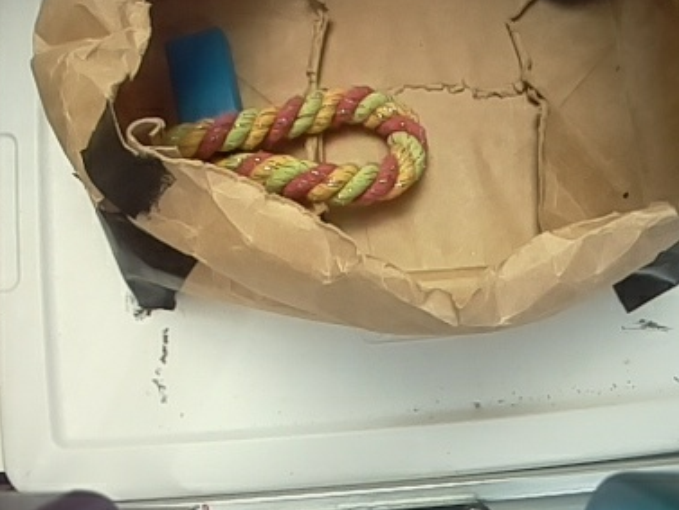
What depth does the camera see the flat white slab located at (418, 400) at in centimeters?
27.2 centimeters.
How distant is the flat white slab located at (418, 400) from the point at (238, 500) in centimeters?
9.6 centimeters.
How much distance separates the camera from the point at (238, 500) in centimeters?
26.5 centimeters.
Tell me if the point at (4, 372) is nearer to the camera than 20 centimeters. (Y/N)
N.
